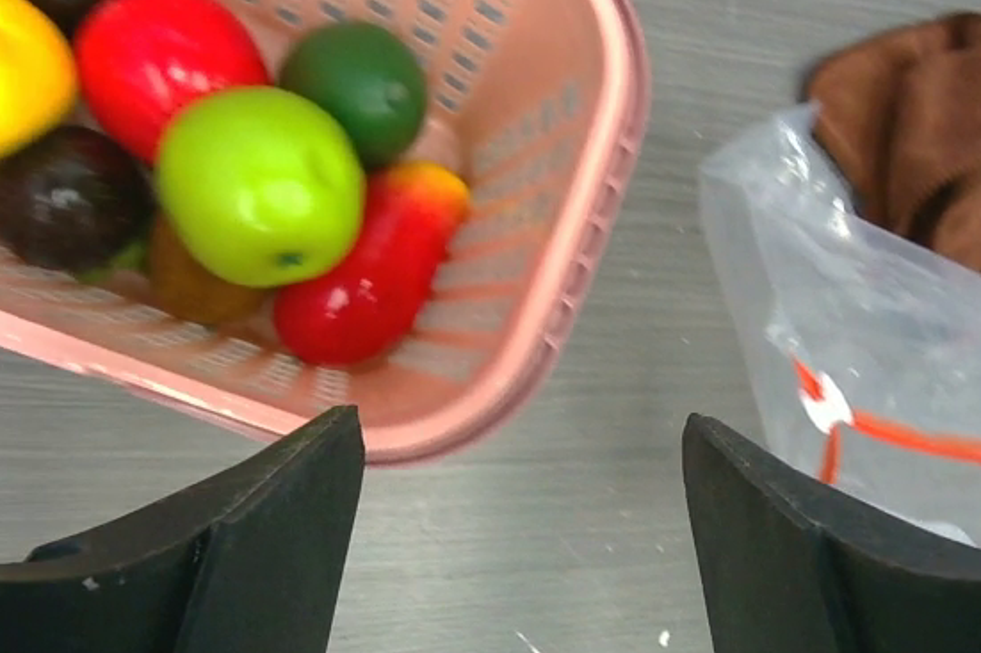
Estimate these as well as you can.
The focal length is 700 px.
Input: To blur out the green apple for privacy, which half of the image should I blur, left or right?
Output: Left
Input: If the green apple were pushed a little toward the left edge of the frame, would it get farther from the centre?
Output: Yes
